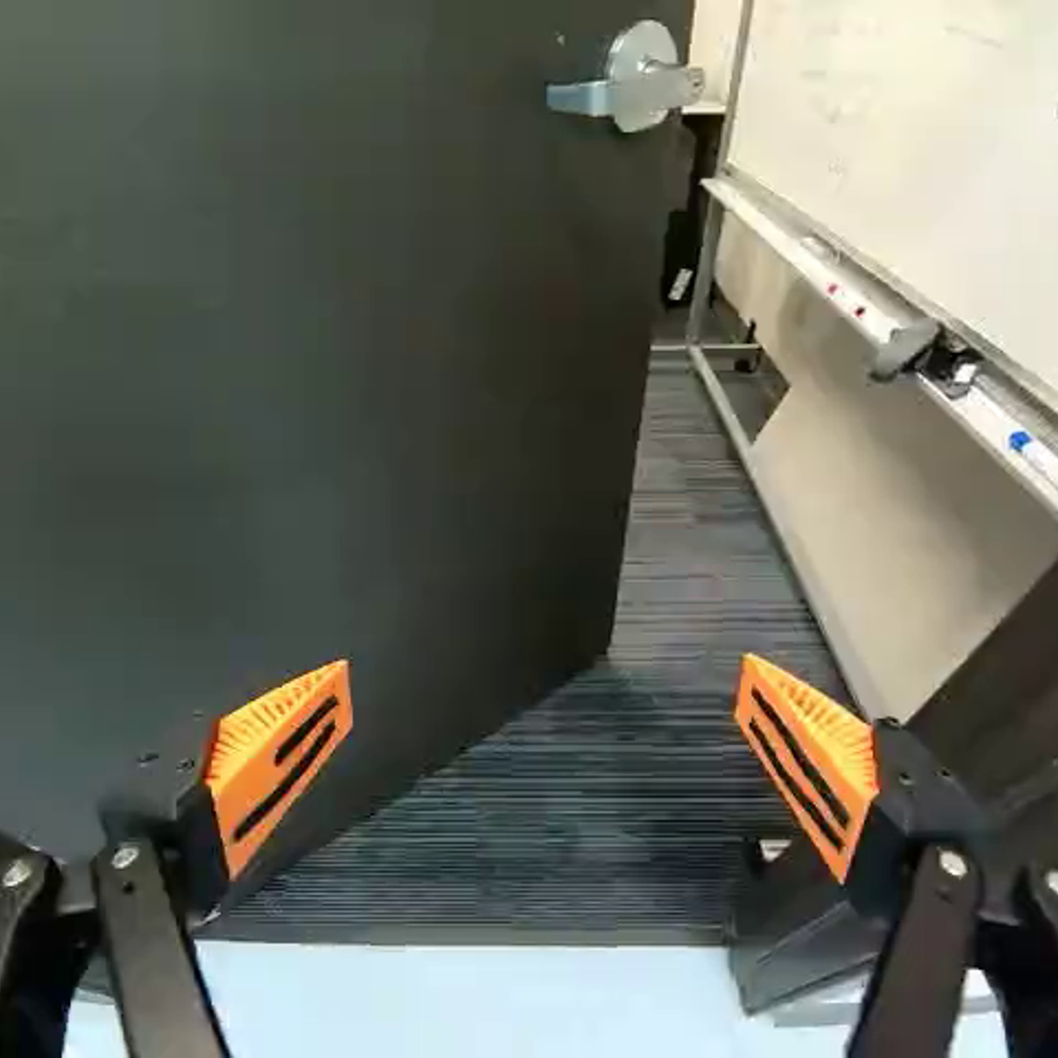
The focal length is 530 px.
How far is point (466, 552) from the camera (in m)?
0.71
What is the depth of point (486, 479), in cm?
65.1
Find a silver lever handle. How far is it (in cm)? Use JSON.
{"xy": [646, 82], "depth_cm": 44.7}
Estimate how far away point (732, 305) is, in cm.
228.1
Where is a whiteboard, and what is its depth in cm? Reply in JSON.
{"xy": [1008, 153], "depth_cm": 64.3}
